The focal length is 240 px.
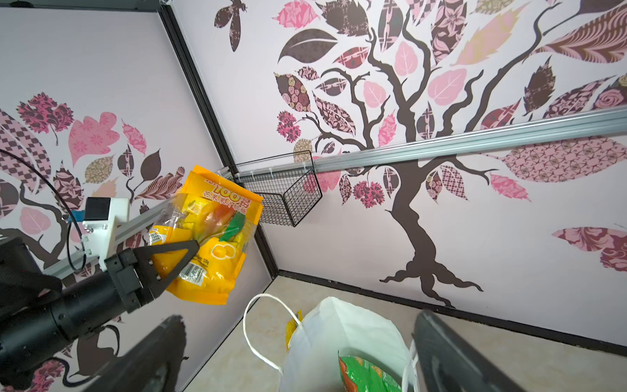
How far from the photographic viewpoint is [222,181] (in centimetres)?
37.9

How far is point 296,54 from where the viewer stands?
570 mm

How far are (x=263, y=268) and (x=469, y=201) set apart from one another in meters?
0.770

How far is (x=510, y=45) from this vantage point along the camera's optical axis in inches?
15.61

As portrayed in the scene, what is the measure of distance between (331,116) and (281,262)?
2.051ft

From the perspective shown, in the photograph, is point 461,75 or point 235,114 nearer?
point 461,75

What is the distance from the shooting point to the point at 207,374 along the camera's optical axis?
0.679m

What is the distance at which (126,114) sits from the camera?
0.614 m

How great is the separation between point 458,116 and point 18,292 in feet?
2.199

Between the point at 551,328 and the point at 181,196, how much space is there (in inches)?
31.84

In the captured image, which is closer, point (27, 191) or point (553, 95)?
point (553, 95)

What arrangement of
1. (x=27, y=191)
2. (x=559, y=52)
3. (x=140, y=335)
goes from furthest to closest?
(x=140, y=335), (x=27, y=191), (x=559, y=52)

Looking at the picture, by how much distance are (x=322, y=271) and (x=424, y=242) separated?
0.386 metres

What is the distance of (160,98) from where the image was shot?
0.685 metres

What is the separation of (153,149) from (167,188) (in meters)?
0.112

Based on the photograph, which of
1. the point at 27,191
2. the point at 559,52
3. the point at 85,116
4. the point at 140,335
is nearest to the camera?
the point at 559,52

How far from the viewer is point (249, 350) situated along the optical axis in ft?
2.326

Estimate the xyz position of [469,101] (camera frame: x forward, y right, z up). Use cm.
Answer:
(45.8, 28.9, 16.5)

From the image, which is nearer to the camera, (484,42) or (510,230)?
(484,42)

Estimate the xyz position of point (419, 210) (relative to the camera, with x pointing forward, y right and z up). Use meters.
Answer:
(0.616, 0.261, -0.033)

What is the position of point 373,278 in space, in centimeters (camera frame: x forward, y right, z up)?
(78.0, 18.8, -24.4)

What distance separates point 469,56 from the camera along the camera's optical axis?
1.400ft

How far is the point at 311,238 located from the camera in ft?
2.784
